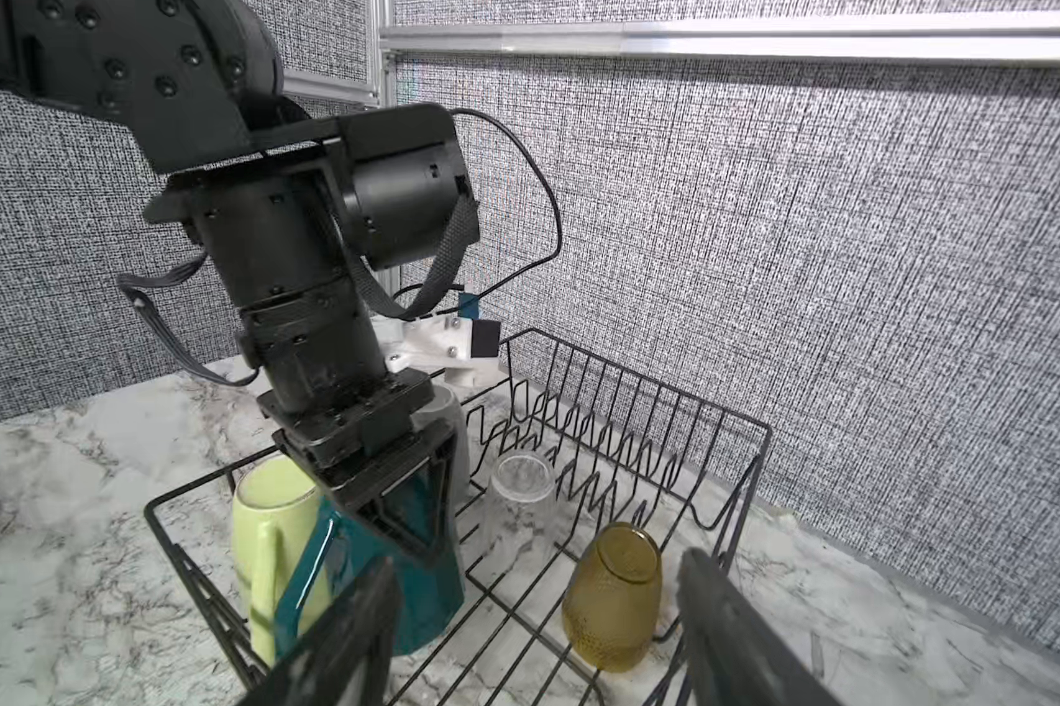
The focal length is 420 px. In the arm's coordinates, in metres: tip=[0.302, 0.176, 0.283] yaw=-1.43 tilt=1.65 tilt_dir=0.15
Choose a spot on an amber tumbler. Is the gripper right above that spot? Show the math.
Amber tumbler: at (612, 598)
Going straight down, the gripper lands: below the image
Gap right in the image ≈ 0.072 m
Gap up in the image ≈ 0.145 m
Image right, in the arm's axes = (cos(yaw), sin(yaw)) = (cos(-1.43), sin(-1.43)) = (0.140, -0.990)
Image up, in the arm's axes = (-sin(yaw), cos(yaw)) = (0.990, 0.140)
Move = gap right * image right + gap up * image up = 0.072 * (0.140, -0.990) + 0.145 * (0.990, 0.140) = (0.154, -0.051) m
New position = tip + move = (0.302, 0.176) + (0.154, -0.051) = (0.456, 0.125) m
Distance to move = sqrt(0.154^2 + (-0.051)^2) = 0.162 m
Lined up (within 0.02 m)? 0.162 >= 0.02, so no
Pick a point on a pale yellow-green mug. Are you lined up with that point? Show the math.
Pale yellow-green mug: at (276, 498)
Going straight down, the gripper lands: below the image
Gap right in the image ≈ -0.172 m
Gap up in the image ≈ 0.162 m
Image right, in the arm's axes = (cos(yaw), sin(yaw)) = (cos(-1.43), sin(-1.43)) = (0.140, -0.990)
Image up, in the arm's axes = (-sin(yaw), cos(yaw)) = (0.990, 0.140)
Move = gap right * image right + gap up * image up = -0.172 * (0.140, -0.990) + 0.162 * (0.990, 0.140) = (0.136, 0.193) m
New position = tip + move = (0.302, 0.176) + (0.136, 0.193) = (0.438, 0.369) m
Distance to move = sqrt(0.136^2 + 0.193^2) = 0.236 m
Lined up (within 0.02 m)? 0.236 >= 0.02, so no
